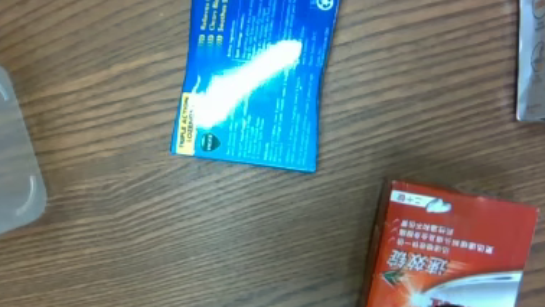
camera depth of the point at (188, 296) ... 29.3 centimetres
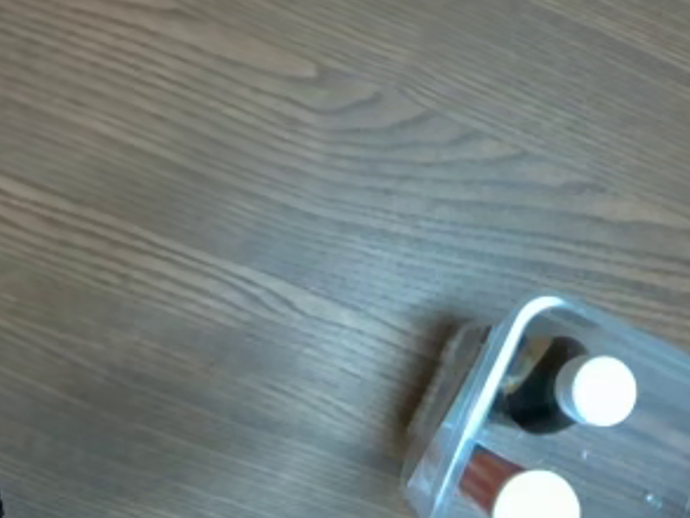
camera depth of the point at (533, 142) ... 45.2 centimetres
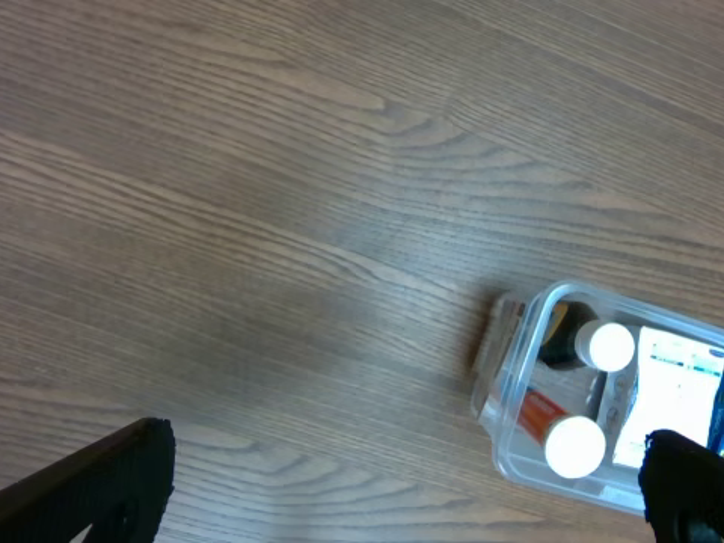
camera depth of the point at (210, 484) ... 38.2 centimetres
